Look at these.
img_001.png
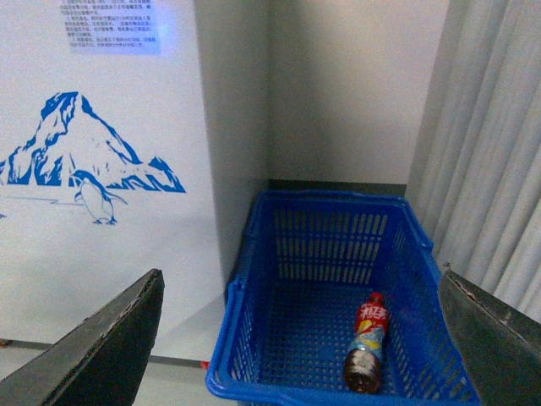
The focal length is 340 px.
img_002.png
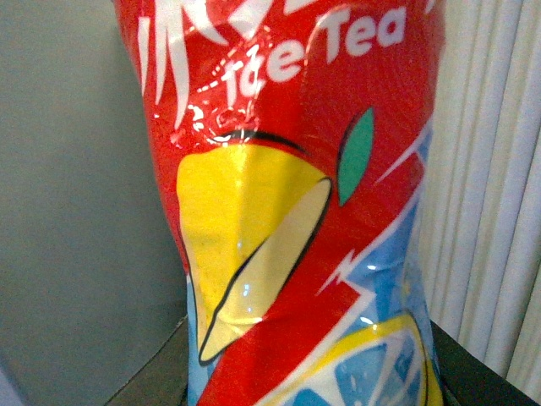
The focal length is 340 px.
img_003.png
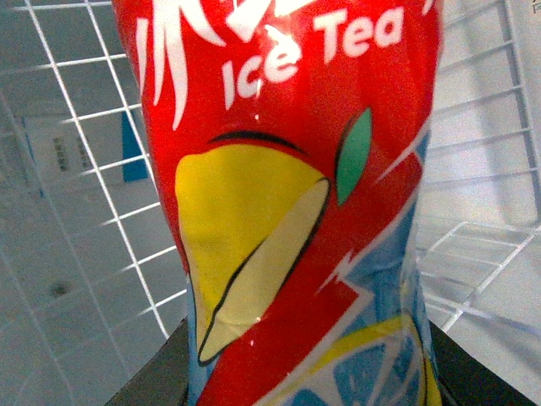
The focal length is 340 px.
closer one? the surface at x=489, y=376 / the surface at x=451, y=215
The surface at x=489, y=376, by the look of it.
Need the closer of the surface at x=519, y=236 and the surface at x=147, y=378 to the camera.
The surface at x=147, y=378 is in front.
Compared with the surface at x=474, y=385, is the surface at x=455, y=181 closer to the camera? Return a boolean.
False
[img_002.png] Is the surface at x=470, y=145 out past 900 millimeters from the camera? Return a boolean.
False
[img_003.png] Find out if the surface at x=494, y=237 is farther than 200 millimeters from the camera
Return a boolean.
True
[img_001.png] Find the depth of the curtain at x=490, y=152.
Maybe 552 millimeters.
